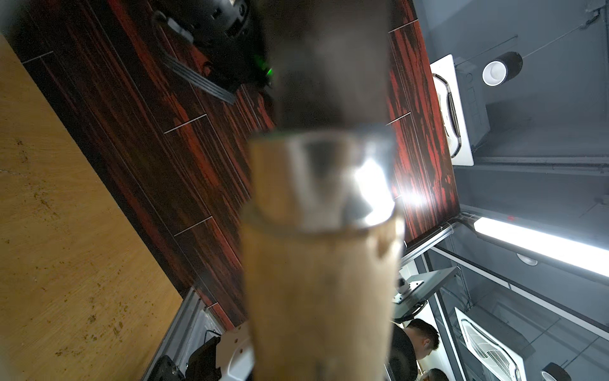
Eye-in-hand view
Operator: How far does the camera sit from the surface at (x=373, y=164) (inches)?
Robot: 2.5 in
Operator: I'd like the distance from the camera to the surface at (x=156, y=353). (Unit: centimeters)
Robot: 40.0 cm
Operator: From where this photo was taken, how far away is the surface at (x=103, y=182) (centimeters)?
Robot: 48.3 cm
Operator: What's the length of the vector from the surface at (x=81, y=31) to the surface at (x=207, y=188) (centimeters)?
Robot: 39.2 cm
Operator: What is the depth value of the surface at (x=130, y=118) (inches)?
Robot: 19.6 in
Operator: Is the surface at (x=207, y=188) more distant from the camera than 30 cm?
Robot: yes
